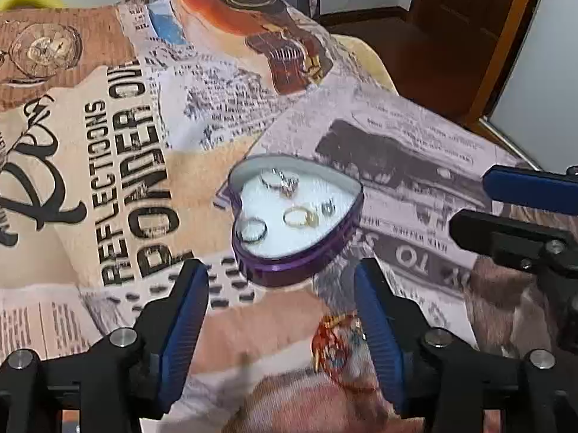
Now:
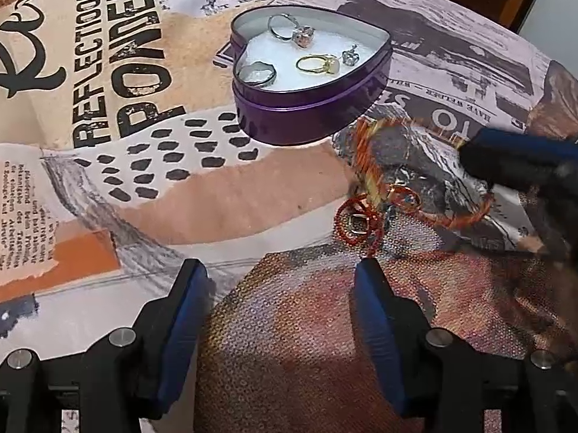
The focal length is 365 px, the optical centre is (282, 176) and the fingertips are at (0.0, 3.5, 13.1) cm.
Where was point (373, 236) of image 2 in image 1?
[344, 362]
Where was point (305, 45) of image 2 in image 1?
[290, 195]
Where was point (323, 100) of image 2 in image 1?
[305, 257]
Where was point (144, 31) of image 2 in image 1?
[151, 172]
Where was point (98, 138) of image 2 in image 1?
[123, 277]
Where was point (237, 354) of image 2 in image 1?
out of view
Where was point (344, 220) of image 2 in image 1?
[321, 349]
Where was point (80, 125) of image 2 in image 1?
[107, 265]
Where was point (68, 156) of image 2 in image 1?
[101, 294]
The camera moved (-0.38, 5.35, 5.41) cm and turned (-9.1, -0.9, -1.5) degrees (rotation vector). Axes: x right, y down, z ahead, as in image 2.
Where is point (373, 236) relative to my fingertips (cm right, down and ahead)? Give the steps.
In image 1: (344, 362)
Lens distortion: too large to triangulate
Depth by eye ~ 16.2 cm
Right of the camera ~ 4.2 cm
Down from the camera ~ 2.7 cm
Offset = (right, down, depth) - fingertips = (4.2, 2.7, 16.2) - (0.0, 3.5, 13.1) = (4.2, -0.8, 3.1) cm
Between the fingers? no
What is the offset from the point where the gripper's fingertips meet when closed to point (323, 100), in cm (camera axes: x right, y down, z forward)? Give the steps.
In image 1: (305, 257)
Lens distortion: small
Corrected for the turn = (305, 257) rotated by (9.1, 0.9, 1.5) degrees = (309, 198)
Parallax in y = 198 - 100 = 98 px
Pixels from centre = 198 - 176 = 22 px
Depth = (focal length * move down - pixels from centre * move ahead) / parallax = (365 * 5.35 - 22 * 5.41) / 98 = (1952.75 - 119.02) / 98 = 1833.73 / 98 = 18.7 cm
Right of the camera = (x - centre x) * depth / focal length = (323 - 282) * 18.7 / 365 = 2.1 cm
Down from the camera = (y - centre y) * depth / focal length = (100 - 176) * 18.7 / 365 = -3.9 cm
Offset = (right, down, depth) - fingertips = (2.1, -3.9, 18.7) - (0.0, 3.5, 13.1) = (2.1, -7.4, 5.6) cm
Between the fingers? no
